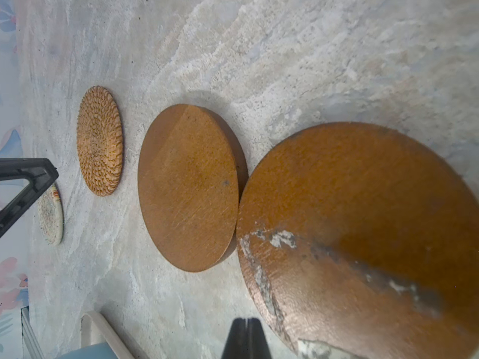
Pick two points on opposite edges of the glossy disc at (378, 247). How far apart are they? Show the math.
Real size ≈ 10.5 cm
Edges: (279, 337), (458, 175)
Apparent size = sqrt((458 - 279)^2 + (337 - 175)^2) = 241 px
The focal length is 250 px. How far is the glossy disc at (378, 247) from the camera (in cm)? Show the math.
Depth = focal length * real size / apparent size = 250 * 10.5 / 241 = 10.9 cm
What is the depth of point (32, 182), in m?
0.177
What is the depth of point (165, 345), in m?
0.227
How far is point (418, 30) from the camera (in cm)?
9.5
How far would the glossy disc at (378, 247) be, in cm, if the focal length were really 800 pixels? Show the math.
Depth = focal length * real size / apparent size = 800 * 10.5 / 241 = 34.9 cm
